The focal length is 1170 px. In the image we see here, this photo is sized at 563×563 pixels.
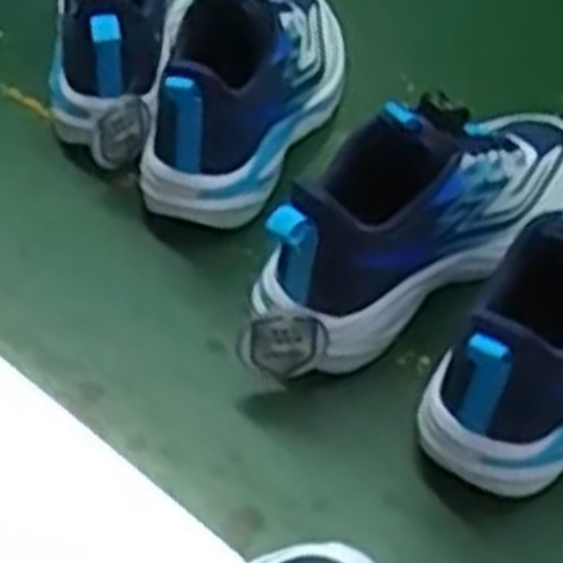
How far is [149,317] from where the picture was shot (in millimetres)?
685

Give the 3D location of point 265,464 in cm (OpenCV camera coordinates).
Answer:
(-0.8, 9.6, 61.2)

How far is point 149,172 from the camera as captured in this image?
2.392 feet

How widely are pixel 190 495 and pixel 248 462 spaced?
3.9cm

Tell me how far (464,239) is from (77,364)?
0.23 m

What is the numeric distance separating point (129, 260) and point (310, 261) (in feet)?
0.51

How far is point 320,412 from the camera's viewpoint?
0.64 m

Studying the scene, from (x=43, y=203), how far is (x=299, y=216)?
224 millimetres

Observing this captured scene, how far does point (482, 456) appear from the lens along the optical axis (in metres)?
0.58

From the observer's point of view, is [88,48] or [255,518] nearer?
[255,518]

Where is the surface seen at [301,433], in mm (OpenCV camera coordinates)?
(11, 82, 627)

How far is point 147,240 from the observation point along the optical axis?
722 mm

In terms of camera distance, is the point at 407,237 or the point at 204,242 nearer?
the point at 407,237

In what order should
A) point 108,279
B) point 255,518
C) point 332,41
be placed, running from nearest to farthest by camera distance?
point 255,518
point 108,279
point 332,41

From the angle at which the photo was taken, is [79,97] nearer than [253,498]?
No

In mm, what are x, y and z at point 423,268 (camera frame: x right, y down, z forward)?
(78, -7, 656)

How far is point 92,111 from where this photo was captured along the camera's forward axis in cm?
74.2

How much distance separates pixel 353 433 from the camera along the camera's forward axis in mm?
628

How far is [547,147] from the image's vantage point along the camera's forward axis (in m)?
0.73

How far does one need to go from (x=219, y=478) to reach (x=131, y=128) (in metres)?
0.25

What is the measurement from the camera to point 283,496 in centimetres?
59.8

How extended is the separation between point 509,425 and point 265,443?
0.13 meters

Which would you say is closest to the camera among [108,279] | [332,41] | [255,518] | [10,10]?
[255,518]
